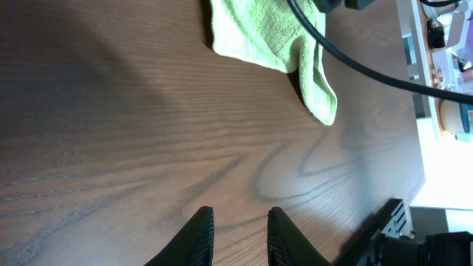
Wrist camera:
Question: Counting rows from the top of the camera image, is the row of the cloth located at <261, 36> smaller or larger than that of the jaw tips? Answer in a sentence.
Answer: The row number is smaller for the cloth located at <261, 36>.

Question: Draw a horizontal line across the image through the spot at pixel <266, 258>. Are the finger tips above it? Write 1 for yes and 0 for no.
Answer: 1.

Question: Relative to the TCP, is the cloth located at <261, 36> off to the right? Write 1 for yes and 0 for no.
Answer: 1

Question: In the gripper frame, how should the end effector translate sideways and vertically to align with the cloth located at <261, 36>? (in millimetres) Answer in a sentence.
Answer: In gripper coordinates, pointing the fingers straight at the cloth located at <261, 36> calls for a shift of 29 millimetres to the right and 49 millimetres up.

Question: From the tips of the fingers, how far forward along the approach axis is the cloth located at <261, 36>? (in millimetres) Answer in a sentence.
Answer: The forward distance from the fingertips along the approach axis to the cloth located at <261, 36> is 246 millimetres.

